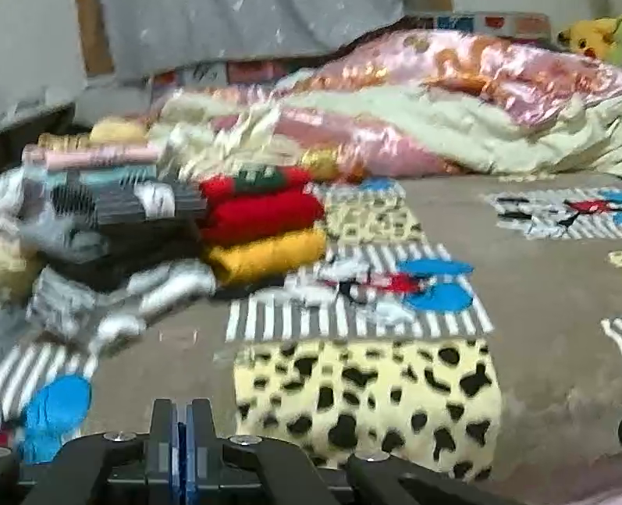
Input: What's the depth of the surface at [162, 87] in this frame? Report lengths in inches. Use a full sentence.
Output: Relative to the camera, the surface at [162, 87] sits at a depth of 90.3in.
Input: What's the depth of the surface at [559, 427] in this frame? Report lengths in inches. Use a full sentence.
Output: Relative to the camera, the surface at [559, 427] sits at a depth of 23.5in.
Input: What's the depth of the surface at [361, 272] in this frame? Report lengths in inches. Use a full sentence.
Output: Relative to the camera, the surface at [361, 272] sits at a depth of 34.1in.
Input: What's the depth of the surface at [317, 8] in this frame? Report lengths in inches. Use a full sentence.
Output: Relative to the camera, the surface at [317, 8] sits at a depth of 83.7in.
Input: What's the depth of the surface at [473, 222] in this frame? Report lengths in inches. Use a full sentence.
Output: Relative to the camera, the surface at [473, 222] sits at a depth of 41.3in.
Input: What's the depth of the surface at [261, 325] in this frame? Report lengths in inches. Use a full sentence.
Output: Relative to the camera, the surface at [261, 325] sits at a depth of 28.7in.
